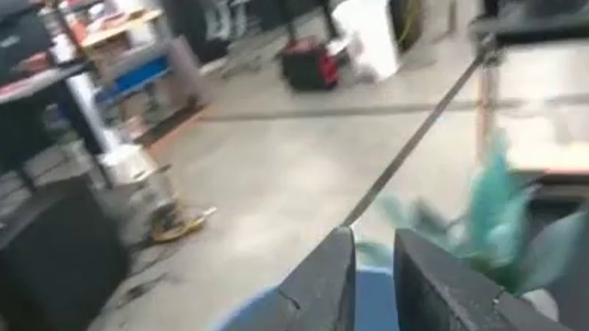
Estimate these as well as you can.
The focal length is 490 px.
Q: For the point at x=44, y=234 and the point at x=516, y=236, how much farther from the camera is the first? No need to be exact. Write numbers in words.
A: one hundred seventy-five centimetres
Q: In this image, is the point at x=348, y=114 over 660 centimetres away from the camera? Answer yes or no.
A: no
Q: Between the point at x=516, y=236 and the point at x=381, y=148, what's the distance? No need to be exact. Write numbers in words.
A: two hundred sixty centimetres
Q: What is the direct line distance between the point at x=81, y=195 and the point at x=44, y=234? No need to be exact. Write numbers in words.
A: twenty-eight centimetres
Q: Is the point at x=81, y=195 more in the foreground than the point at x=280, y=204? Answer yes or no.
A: yes
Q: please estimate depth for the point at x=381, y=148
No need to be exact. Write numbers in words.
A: two hundred ninety-nine centimetres
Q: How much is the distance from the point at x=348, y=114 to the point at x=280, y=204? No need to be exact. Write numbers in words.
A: one hundred fifteen centimetres
